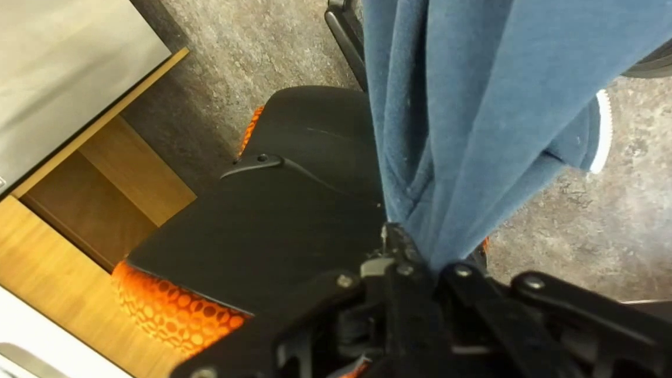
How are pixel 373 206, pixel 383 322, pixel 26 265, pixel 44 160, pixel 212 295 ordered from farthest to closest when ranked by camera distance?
pixel 44 160 > pixel 26 265 > pixel 373 206 > pixel 212 295 > pixel 383 322

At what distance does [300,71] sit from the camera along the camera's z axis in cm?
129.2

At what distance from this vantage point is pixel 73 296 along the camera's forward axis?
0.953 meters

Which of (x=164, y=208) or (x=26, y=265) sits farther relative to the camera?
(x=164, y=208)

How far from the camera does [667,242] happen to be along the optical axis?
4.329 ft

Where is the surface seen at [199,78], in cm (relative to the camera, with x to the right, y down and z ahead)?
(-45.8, -36.9, 143.7)

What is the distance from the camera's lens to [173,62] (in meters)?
1.306

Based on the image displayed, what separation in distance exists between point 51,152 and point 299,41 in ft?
2.298

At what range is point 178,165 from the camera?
5.851 feet

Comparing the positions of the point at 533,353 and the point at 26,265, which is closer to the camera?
the point at 533,353

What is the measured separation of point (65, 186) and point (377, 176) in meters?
1.095

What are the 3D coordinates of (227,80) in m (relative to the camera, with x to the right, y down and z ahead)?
(-0.357, -0.355, 1.405)

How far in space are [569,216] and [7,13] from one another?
159.3 centimetres

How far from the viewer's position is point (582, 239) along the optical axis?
140.6 centimetres

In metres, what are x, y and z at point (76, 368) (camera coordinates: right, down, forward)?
(-0.589, 0.407, 0.956)

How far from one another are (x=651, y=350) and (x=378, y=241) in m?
0.474

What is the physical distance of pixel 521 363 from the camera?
0.274ft

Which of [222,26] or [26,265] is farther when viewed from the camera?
[222,26]

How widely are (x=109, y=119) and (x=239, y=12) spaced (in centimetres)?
46.8

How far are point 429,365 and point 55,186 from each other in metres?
1.418

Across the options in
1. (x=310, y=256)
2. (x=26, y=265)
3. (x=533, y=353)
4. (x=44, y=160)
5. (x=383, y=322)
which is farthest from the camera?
(x=44, y=160)

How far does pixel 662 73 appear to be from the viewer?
59.8 cm

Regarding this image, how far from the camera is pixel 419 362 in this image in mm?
82
